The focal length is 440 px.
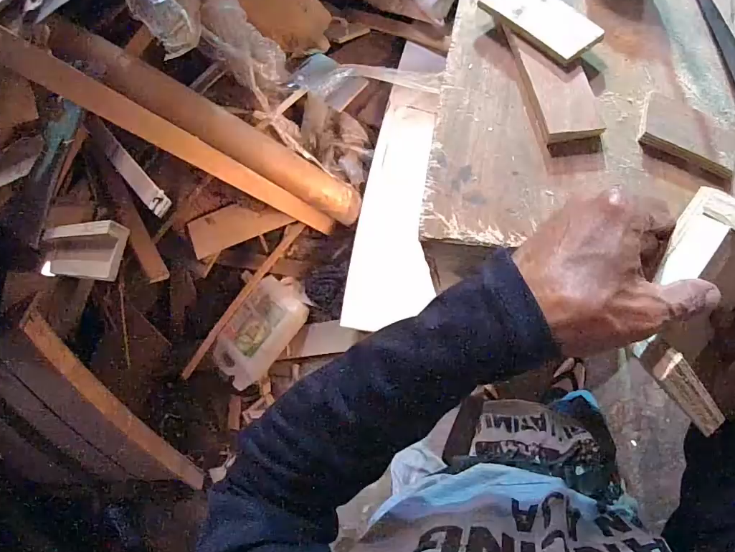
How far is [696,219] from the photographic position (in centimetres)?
20.0

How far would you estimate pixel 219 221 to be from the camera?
4.090ft

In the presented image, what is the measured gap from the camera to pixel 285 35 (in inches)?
39.30

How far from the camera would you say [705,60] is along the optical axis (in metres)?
0.327

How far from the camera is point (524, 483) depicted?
318 millimetres

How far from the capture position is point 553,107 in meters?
0.330

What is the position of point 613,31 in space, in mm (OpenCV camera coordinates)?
(228, -263, 352)

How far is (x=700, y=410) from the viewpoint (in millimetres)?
187

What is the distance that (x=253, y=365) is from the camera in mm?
1270

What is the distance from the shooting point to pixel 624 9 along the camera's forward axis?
354 millimetres
